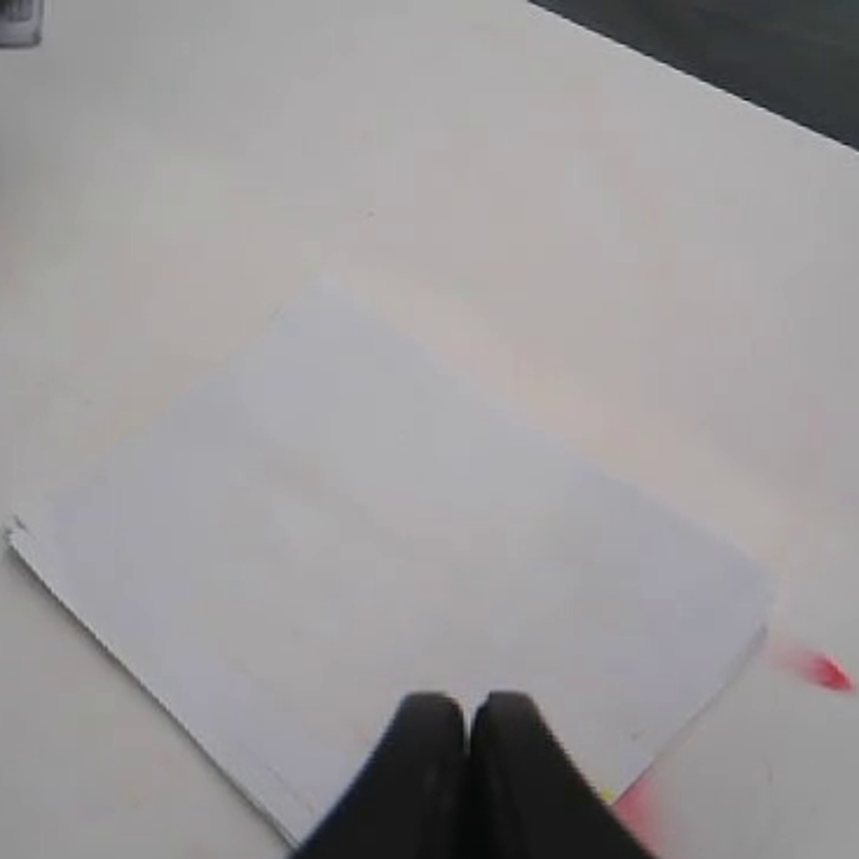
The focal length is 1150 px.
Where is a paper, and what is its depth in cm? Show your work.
Location: (335, 537)
Opposite edges: (210, 754), (545, 438)
Size in pixels = sqrt((545 - 210)**2 + (754 - 438)**2) = 461 px
Actual size ~ 22.6 cm
Distance = focal length * actual size / size in pixels = 1150 * 22.6 / 461 = 56.4 cm
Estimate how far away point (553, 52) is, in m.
0.773
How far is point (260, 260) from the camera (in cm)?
68.7
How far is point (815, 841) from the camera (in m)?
0.465
